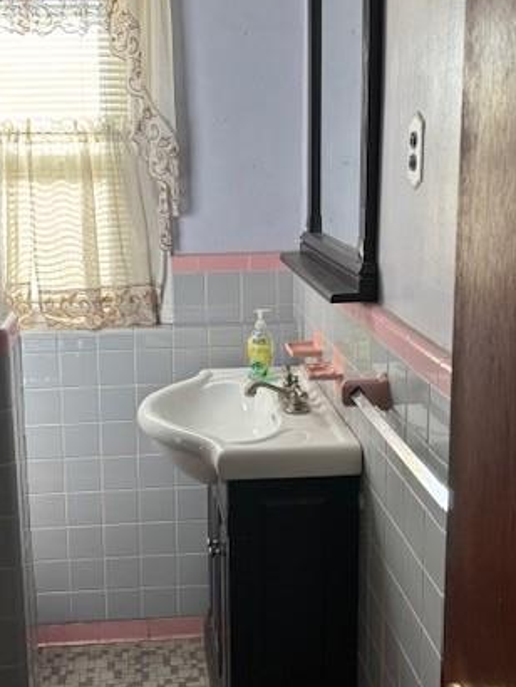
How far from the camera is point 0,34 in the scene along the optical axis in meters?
2.45

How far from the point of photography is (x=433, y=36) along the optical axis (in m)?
1.48

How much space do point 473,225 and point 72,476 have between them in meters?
2.14

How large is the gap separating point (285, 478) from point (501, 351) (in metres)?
1.26

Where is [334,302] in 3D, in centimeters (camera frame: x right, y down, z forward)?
(16, -9, 192)

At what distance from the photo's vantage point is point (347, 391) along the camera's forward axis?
1848mm

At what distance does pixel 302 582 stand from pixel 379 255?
789 millimetres

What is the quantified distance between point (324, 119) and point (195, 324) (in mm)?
756

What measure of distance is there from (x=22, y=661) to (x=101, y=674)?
39.5 inches

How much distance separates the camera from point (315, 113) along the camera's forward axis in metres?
2.45

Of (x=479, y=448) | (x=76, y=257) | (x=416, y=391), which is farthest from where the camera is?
(x=76, y=257)

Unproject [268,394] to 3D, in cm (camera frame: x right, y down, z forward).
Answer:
(3, 14, 250)

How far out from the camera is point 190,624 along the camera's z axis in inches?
116

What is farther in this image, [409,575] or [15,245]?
[15,245]

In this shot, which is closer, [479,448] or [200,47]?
[479,448]

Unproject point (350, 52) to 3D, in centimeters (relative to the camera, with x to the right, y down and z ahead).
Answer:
(22, -69, 206)

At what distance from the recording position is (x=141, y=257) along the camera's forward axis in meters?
2.66

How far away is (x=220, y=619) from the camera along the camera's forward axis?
2.32 m

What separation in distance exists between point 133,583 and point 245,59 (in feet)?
5.58

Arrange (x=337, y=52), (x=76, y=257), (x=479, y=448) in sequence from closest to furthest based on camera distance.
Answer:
(x=479, y=448)
(x=337, y=52)
(x=76, y=257)

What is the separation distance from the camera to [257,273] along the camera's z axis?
9.06ft

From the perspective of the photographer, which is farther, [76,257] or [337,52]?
[76,257]

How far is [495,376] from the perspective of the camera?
2.70 feet
